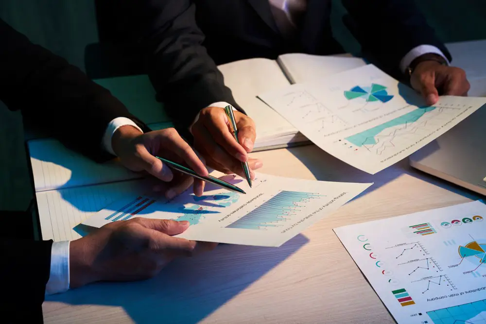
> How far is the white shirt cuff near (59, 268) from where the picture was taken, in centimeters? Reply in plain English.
The camera sees the white shirt cuff near (59, 268) at a depth of 71.7 cm.
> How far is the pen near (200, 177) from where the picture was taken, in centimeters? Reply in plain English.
The camera sees the pen near (200, 177) at a depth of 81.1 cm.
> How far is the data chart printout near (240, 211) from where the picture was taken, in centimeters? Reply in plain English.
The camera sees the data chart printout near (240, 211) at a depth of 77.4 cm.
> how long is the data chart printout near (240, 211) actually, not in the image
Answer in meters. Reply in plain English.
The actual length of the data chart printout near (240, 211) is close to 0.321 m.
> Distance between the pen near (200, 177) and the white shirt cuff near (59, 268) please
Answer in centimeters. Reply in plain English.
The straight-line distance between the pen near (200, 177) and the white shirt cuff near (59, 268) is 19.0 cm.
